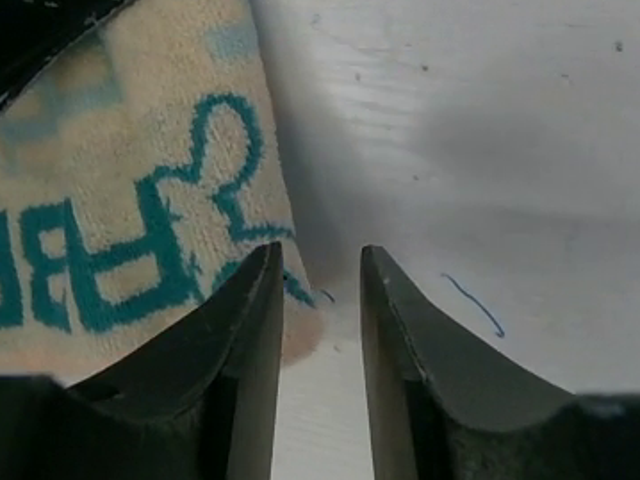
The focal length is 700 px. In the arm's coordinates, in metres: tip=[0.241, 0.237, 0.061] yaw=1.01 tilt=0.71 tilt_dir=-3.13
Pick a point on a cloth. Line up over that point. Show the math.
Cloth: pixel (104, 206)
Where the gripper would land: (398, 193)
Offset right in the picture ≈ -0.084 m
Offset up in the picture ≈ -0.009 m
Picture right, in the arm's axes = (cos(yaw), sin(yaw)) = (cos(1.01), sin(1.01)) = (0.532, 0.847)
Picture up, in the arm's axes = (-sin(yaw), cos(yaw)) = (-0.847, 0.532)
Move = offset right × picture right + offset up × picture up = -0.084 × (0.532, 0.847) + (-0.009) × (-0.847, 0.532) = (-0.037, -0.076) m
New position = tip + move = (0.241, 0.237) + (-0.037, -0.076) = (0.204, 0.161) m
Length of the move = √((-0.037)² + (-0.076)²) = 0.085 m
Lined up to begin with (within 0.02 m)? 0.085 ≥ 0.02, so no
